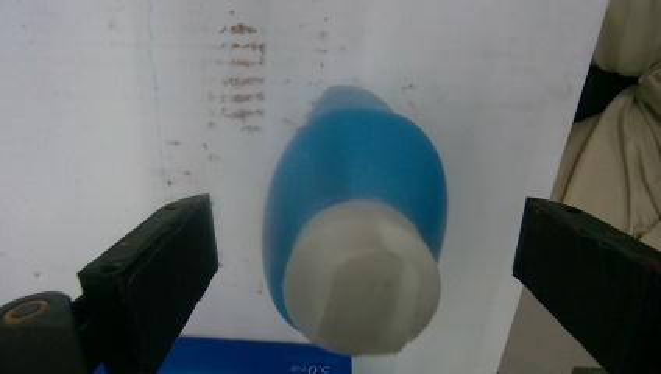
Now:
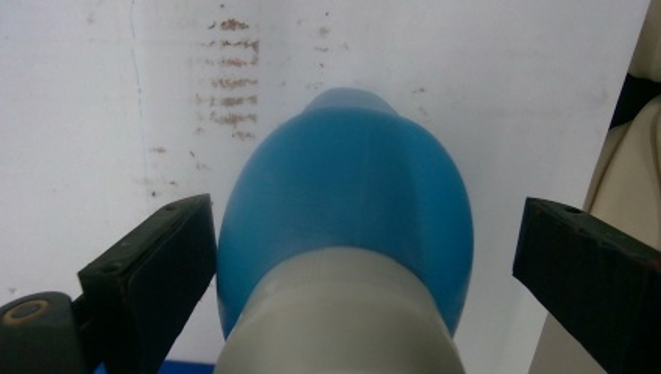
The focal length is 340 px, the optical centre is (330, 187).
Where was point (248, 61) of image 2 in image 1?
[256, 61]
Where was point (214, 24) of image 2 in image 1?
[224, 28]
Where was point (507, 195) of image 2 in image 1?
[487, 179]
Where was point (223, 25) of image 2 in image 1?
[233, 30]
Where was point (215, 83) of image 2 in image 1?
[226, 81]
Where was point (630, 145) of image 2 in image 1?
[600, 134]
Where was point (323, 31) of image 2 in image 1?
[323, 35]
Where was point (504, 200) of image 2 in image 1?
[484, 183]
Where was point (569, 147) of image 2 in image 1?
[540, 135]
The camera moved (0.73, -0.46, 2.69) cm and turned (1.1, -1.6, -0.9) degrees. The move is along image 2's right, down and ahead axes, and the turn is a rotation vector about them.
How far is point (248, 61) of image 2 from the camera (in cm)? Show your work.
Match in image 1: (256, 61)
Lens distortion: small
With the camera's turn undone = (256, 61) rotated by (-1.1, 1.6, 0.9) degrees = (268, 68)
Disparity in x = 268 − 248 = 20 px
Pixels from centre = 268 − 330 = -62 px
Depth = (focal length × move right − pixels from centre × move ahead) / disparity = (340 × 0.73 − (-62) × 2.69) / 20 = (248.2 − (-166.78)) / 20 = 414.98 / 20 = 20.7 cm
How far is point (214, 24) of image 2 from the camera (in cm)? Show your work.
Match in image 1: (224, 28)
Lens distortion: small
With the camera's turn undone = (224, 28) rotated by (-1.1, 1.6, 0.9) degrees = (238, 36)
Disparity in x = 238 − 214 = 24 px
Pixels from centre = 238 − 330 = -92 px
Depth = (focal length × move right − pixels from centre × move ahead) / disparity = (340 × 0.73 − (-92) × 2.69) / 24 = (248.2 − (-247.48)) / 24 = 495.68 / 24 = 20.7 cm
